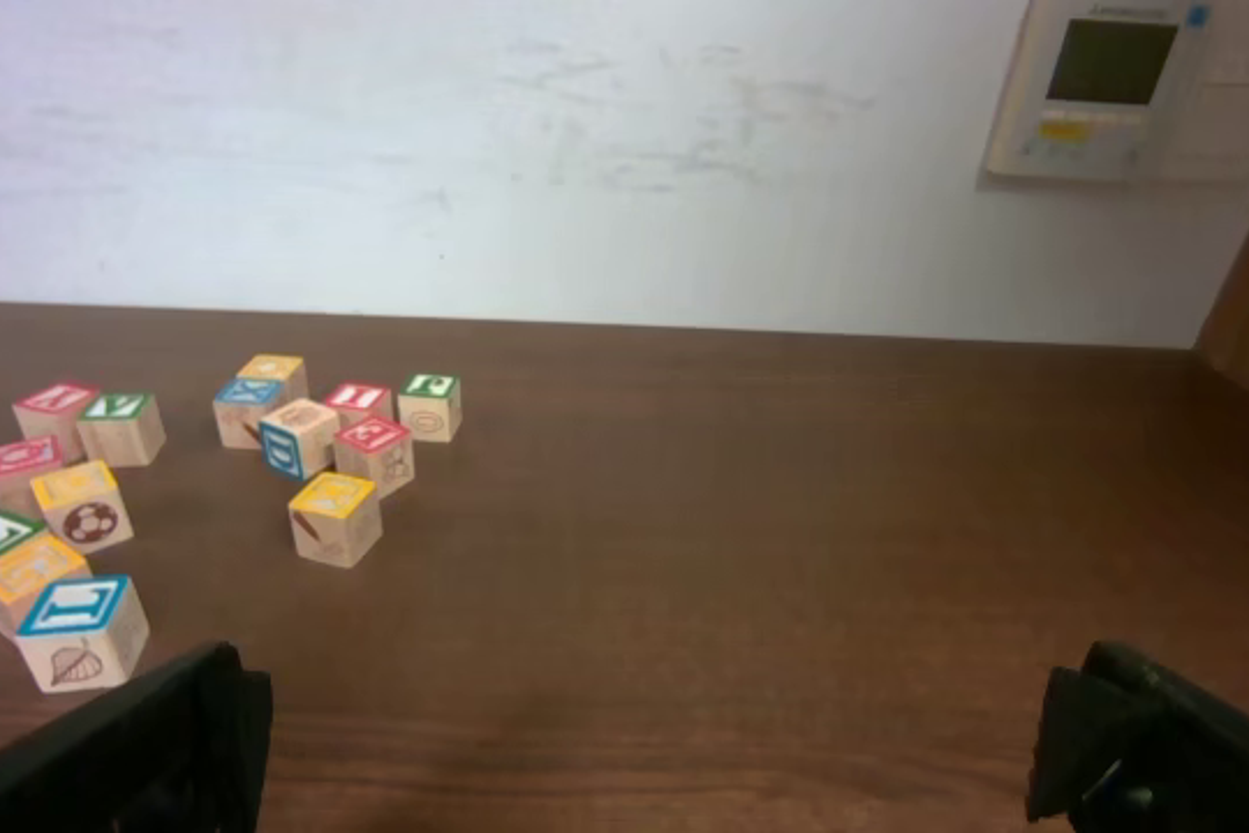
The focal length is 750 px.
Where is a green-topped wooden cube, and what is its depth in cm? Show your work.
Pixel: (121, 417)
Opposite edges: (121, 394), (121, 466)
Size in pixels = 466 - 394 = 72 px
Real size ≈ 4.0 cm
Distance from the camera = focal length * real size / size in pixels = 750 * 4.0 / 72 = 41.7 cm
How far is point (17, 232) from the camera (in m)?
0.574
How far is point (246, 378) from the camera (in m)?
0.451
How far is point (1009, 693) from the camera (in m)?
0.317
